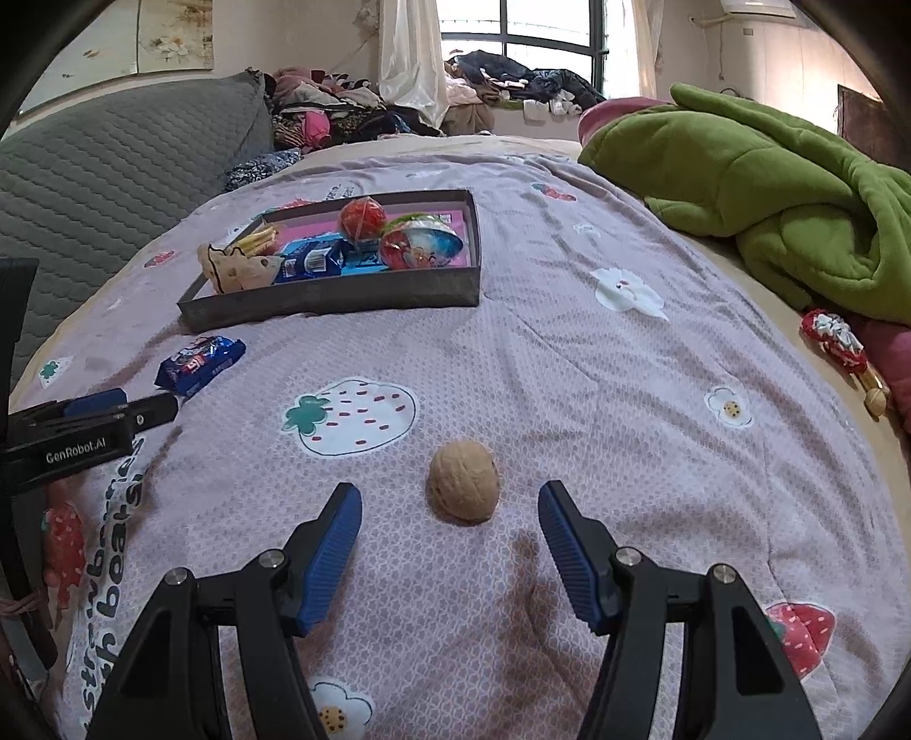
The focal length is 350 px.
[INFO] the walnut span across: 31mm
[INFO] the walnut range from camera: 137mm
